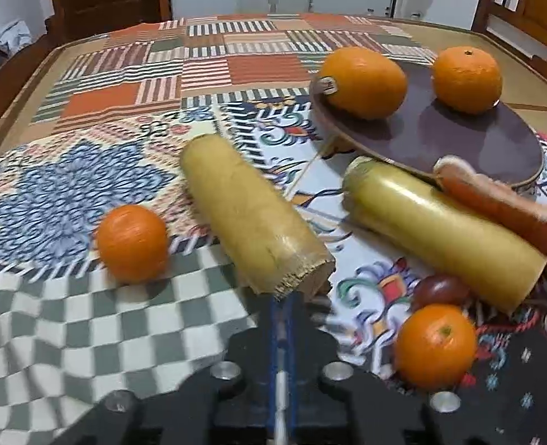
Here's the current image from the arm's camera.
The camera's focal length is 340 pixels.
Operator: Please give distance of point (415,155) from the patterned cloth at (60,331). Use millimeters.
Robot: 235
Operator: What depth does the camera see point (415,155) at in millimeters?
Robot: 215
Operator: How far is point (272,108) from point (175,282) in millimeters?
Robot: 173
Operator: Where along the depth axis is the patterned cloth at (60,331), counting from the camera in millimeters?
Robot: 136
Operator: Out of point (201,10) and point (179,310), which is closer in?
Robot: point (179,310)
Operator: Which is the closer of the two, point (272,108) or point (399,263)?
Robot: point (399,263)
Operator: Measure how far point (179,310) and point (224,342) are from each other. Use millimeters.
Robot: 27
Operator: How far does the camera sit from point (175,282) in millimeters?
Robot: 159
